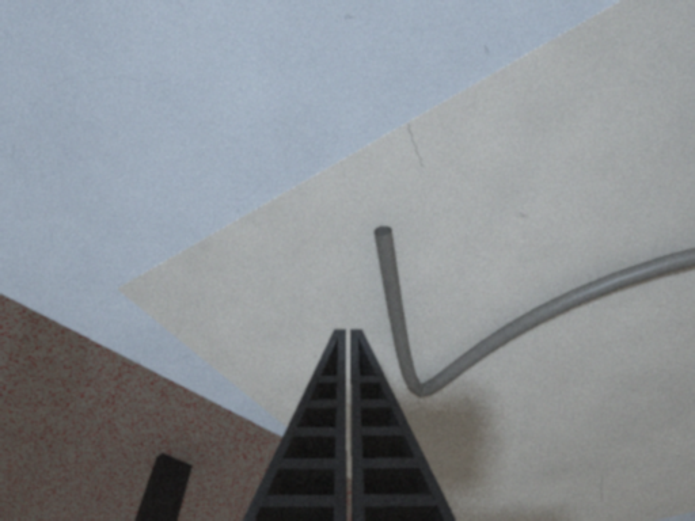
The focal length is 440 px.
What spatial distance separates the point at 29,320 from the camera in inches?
51.88

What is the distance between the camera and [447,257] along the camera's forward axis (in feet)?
0.471

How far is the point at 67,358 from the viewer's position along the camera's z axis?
142.3 cm

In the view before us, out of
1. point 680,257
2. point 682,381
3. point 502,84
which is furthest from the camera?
point 682,381

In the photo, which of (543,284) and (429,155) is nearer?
(429,155)

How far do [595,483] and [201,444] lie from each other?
5.815 feet

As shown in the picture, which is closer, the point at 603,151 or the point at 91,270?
the point at 603,151

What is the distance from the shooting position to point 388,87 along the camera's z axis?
0.111 metres

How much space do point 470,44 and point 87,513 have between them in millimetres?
2674

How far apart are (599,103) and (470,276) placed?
62mm

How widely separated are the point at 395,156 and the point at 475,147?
2.2 centimetres

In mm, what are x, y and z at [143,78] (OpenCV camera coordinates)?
(-51, -46, 109)

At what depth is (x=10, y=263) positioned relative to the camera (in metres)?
0.143

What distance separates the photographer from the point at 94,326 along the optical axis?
16.1 centimetres

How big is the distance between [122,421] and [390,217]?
72.27 inches

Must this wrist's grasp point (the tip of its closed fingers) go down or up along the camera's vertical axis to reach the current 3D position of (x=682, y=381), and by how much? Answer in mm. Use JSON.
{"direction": "down", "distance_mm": 29}

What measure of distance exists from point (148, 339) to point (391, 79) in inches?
5.03

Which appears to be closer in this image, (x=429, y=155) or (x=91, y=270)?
(x=429, y=155)

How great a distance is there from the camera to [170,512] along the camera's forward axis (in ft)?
5.447

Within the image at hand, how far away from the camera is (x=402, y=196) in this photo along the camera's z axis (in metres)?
0.130

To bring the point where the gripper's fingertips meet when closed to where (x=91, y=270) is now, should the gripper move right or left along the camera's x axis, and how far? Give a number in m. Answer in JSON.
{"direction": "left", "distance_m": 0.085}

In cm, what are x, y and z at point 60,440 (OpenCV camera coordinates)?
(-112.1, 70.2, 170.9)

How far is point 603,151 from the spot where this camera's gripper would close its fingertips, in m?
0.090

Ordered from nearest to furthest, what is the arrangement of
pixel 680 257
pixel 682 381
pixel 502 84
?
pixel 502 84 → pixel 680 257 → pixel 682 381

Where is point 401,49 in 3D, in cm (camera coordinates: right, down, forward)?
(1.3, -5.1, 10.6)

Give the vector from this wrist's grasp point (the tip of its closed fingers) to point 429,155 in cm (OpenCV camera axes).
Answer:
(2.3, -5.2, 1.3)

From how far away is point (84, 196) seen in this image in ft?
0.422
